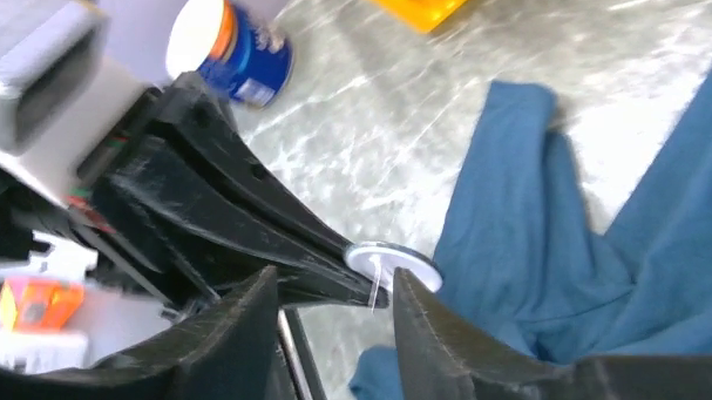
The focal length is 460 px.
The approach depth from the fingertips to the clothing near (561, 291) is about 3 inches.
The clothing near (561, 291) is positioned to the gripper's right.
